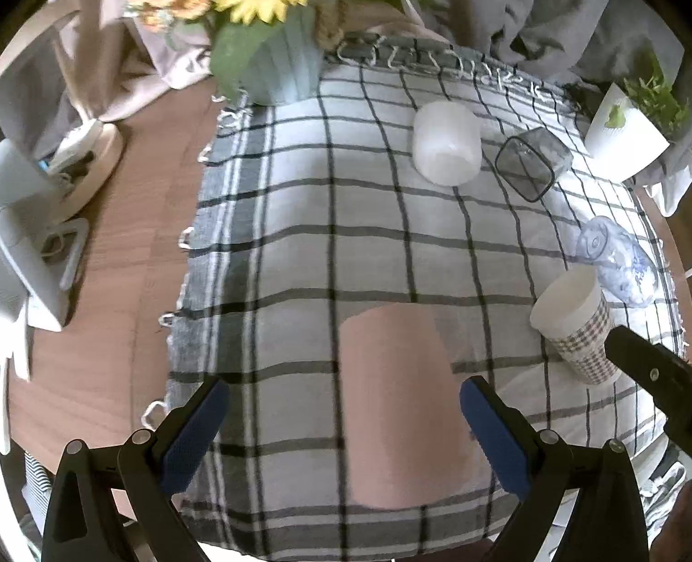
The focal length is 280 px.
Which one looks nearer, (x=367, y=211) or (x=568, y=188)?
(x=367, y=211)

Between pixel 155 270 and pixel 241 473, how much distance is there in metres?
0.190

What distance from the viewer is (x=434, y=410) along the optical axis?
0.123 metres

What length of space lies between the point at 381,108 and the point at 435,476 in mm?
362

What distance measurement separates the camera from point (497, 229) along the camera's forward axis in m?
0.238

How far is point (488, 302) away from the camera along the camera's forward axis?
0.694 feet

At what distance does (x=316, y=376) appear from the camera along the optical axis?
7.35 inches

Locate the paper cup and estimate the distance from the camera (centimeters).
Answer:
(576, 322), 14.9 centimeters

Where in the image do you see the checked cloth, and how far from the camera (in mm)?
(370, 244), 224 mm

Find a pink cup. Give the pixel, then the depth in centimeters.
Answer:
(395, 409), 12.4 centimeters

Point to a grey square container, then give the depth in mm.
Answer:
(530,164), 280 mm

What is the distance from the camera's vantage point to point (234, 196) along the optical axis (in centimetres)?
23.9

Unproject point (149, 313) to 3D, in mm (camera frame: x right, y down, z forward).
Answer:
(-172, 25, 202)

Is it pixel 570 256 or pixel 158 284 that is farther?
pixel 570 256

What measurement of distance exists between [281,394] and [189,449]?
118mm

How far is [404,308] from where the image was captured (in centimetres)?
15.1

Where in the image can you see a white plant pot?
[622,130]

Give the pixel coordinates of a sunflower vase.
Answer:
[275,56]

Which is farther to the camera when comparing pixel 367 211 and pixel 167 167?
pixel 167 167

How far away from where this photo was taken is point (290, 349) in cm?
19.3

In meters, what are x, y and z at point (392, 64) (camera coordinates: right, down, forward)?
(0.073, -0.345, 0.343)

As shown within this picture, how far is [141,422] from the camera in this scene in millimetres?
167

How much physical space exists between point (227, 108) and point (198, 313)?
27.6cm
